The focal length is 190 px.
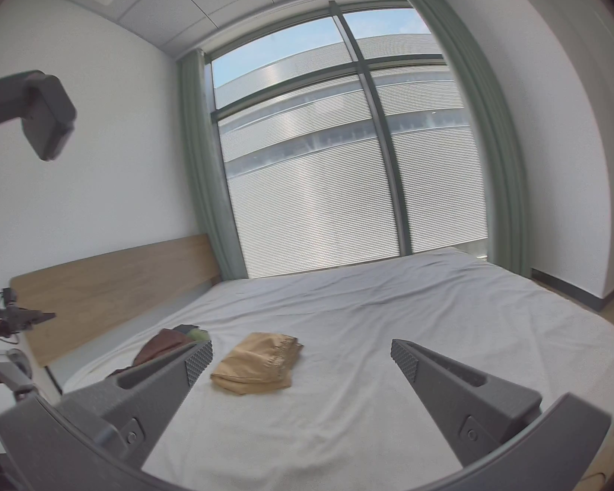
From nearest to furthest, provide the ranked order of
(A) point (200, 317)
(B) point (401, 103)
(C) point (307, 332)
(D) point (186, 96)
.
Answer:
(C) point (307, 332) → (A) point (200, 317) → (B) point (401, 103) → (D) point (186, 96)

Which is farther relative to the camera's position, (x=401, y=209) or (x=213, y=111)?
(x=213, y=111)

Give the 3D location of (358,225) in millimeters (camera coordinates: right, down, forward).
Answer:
(414, -158, 1531)

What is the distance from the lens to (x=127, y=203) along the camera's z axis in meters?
0.945

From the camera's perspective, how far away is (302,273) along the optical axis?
1.516m

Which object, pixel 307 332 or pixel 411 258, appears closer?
pixel 307 332

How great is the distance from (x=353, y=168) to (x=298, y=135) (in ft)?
1.786

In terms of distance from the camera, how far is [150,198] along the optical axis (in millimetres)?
1136

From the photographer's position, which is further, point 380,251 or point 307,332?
point 380,251

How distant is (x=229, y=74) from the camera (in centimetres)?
151.0

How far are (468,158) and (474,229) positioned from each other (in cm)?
55.3

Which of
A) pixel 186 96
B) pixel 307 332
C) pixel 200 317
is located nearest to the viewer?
pixel 307 332

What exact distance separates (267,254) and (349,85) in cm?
166.8

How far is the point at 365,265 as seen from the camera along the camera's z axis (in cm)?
136.3

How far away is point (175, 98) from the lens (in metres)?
1.385

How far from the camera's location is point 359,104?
1.377m

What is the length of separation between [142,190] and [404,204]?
191.0 cm

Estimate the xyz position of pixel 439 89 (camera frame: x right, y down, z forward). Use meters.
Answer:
(1.104, -1.285, 1.131)

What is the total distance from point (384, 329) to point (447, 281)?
46.5 centimetres

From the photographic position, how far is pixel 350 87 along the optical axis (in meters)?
1.361

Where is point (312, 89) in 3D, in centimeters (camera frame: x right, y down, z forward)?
(5.8, -136.3, 141.7)

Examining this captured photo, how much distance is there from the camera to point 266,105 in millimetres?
1510

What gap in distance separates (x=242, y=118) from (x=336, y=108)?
0.872 m
